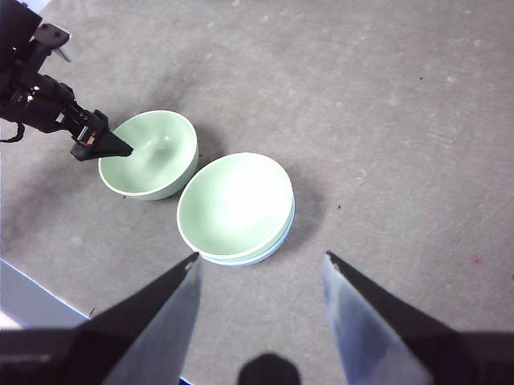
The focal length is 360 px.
Is the top bowl at (x=159, y=168) right of the gripper or left of it?

left

How much further along its pointing direction must the tool tip go to reach the level of the top bowl at (x=159, y=168)?

0.383 metres

